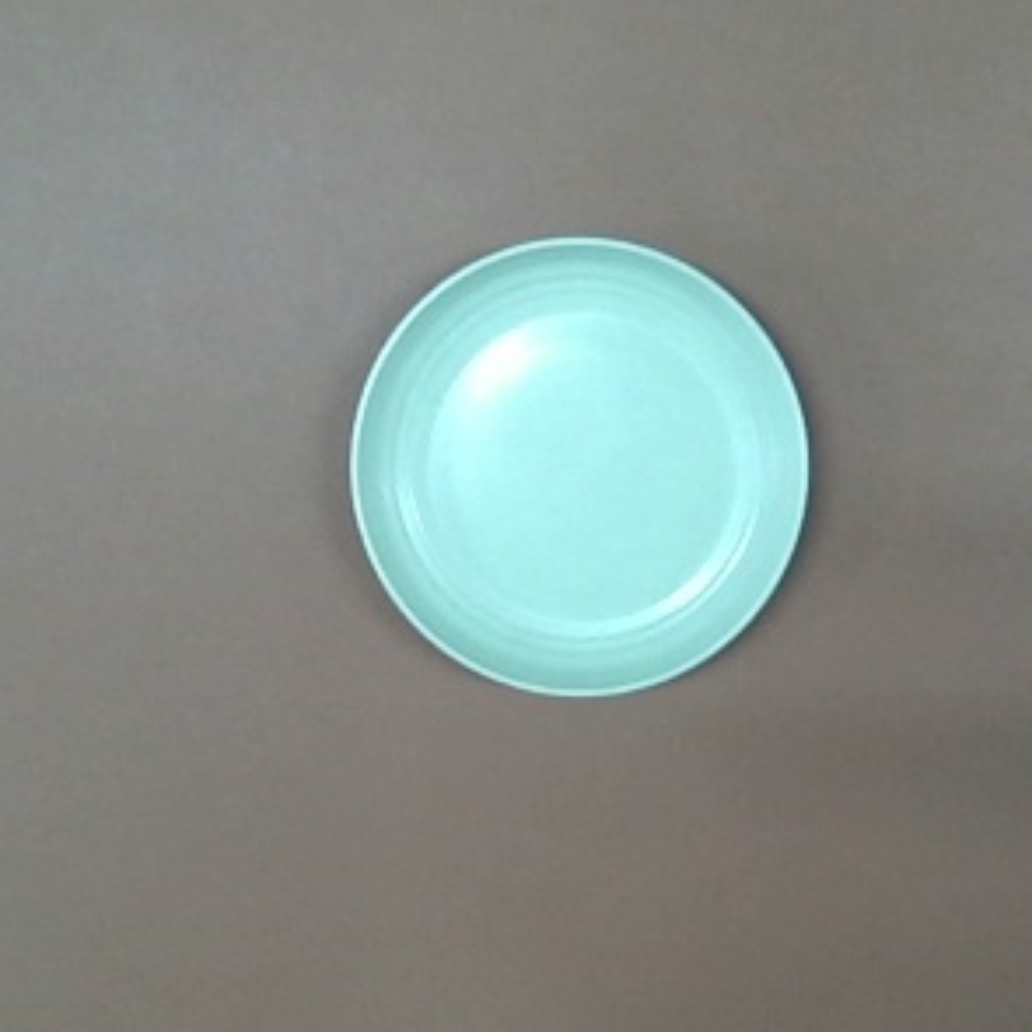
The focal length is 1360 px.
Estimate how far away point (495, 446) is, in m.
0.611
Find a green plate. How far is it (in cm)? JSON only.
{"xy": [578, 467], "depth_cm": 61.2}
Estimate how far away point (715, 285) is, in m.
0.575
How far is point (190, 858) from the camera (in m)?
0.656
